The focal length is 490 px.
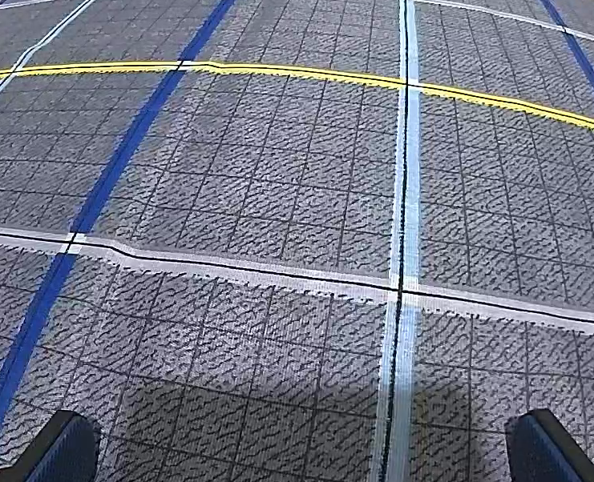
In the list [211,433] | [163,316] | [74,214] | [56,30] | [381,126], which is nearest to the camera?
[211,433]

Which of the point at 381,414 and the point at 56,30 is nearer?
the point at 381,414

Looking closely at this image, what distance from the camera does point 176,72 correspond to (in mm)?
212

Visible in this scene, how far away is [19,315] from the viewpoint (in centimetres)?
13.0

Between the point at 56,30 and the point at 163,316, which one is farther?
the point at 56,30

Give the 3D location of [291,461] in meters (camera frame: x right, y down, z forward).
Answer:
(-0.001, 0.050, 0.105)

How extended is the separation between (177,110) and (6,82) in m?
0.116

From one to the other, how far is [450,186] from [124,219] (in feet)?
0.357

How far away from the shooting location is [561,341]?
123mm

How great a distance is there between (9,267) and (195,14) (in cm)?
18.2

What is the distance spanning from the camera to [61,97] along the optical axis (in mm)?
205

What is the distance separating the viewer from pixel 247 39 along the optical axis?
23.0 centimetres

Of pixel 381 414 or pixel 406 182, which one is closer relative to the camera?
pixel 381 414

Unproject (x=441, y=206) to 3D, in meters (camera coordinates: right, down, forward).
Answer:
(0.047, -0.012, 0.156)

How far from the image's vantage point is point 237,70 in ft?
0.690

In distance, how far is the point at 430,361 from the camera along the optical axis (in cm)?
12.1

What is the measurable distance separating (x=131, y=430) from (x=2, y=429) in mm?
38

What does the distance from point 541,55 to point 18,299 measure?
266 millimetres

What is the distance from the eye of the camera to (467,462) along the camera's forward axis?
0.103 metres

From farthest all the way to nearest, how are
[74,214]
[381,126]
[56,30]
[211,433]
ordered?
[56,30] > [381,126] > [74,214] > [211,433]

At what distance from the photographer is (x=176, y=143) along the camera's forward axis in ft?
0.582

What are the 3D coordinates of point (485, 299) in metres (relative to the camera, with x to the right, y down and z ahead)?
(0.054, 0.016, 0.133)

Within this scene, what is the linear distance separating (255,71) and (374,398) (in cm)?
15.3
